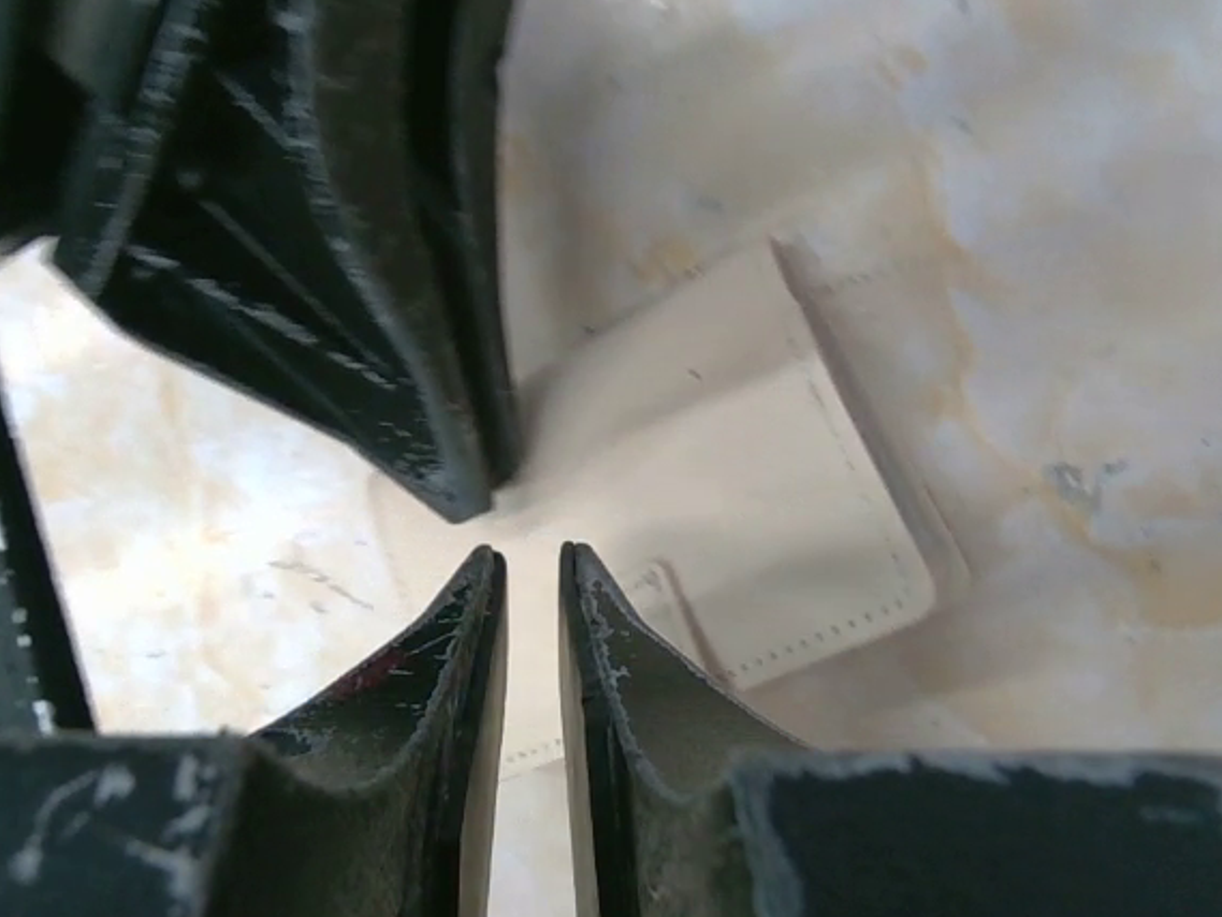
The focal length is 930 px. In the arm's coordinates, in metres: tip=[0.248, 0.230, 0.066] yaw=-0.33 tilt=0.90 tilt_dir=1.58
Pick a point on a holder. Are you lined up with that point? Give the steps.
Holder: pixel (720, 473)
Spot straight below the gripper: (605, 534)
Error right in the picture ≈ 0.022 m
Error up in the picture ≈ 0.013 m
Picture right, in the arm's axes = (cos(yaw), sin(yaw)) = (cos(-0.33), sin(-0.33)) = (0.946, -0.324)
Picture up, in the arm's axes = (-sin(yaw), cos(yaw)) = (0.324, 0.946)
Move = error right × picture right + error up × picture up = 0.022 × (0.946, -0.324) + 0.013 × (0.324, 0.946) = (0.025, 0.005) m
Target = tip + move = (0.248, 0.230) + (0.025, 0.005) = (0.273, 0.235) m
Distance to move = √(0.025² + 0.005²) = 0.025 m
Lined up (within 0.02 m)? 0.025 ≥ 0.02, so no
